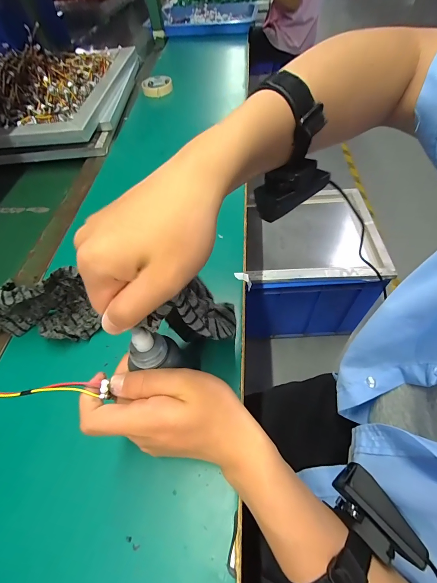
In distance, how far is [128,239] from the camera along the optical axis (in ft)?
0.510

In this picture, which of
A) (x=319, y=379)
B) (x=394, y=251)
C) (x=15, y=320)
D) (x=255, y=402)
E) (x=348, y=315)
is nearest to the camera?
(x=15, y=320)

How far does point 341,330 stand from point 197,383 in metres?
1.007

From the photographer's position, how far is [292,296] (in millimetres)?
880

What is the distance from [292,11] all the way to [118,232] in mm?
2259

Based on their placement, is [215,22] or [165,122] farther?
[215,22]

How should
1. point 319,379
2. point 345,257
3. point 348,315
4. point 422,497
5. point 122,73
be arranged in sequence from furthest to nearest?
point 345,257, point 348,315, point 122,73, point 319,379, point 422,497

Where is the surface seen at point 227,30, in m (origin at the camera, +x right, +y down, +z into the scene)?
(0.035, -1.006, 1.069)

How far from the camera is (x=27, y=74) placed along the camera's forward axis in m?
0.618

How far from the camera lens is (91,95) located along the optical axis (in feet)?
2.167

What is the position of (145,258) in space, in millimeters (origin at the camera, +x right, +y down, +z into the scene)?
(-42, -19, 159)

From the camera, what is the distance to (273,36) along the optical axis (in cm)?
177.0

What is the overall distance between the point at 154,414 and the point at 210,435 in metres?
0.048

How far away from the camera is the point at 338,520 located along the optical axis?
22.4 centimetres

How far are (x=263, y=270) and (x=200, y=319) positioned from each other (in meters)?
0.674

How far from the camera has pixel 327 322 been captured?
1.048 metres

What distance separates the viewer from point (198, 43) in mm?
1037

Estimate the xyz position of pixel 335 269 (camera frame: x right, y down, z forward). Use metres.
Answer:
(0.347, -0.063, 0.816)

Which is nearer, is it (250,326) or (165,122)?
(165,122)

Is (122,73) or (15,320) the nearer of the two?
(15,320)

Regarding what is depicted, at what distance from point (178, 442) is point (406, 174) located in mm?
1441

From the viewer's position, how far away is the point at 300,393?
0.541m

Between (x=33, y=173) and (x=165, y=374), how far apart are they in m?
0.659
